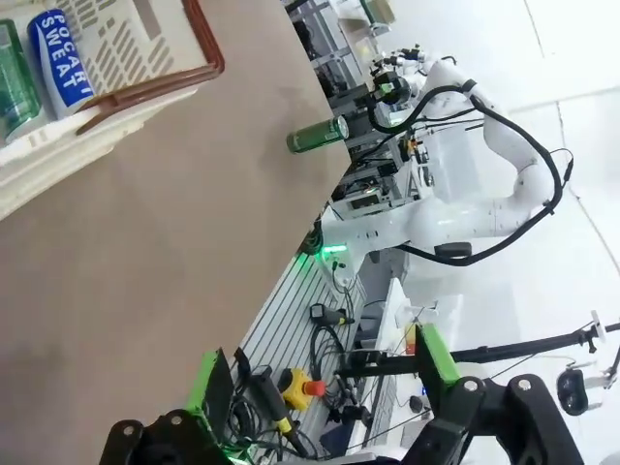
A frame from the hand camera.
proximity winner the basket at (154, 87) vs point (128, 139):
the basket at (154, 87)
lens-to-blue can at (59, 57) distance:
271mm
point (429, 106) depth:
945mm
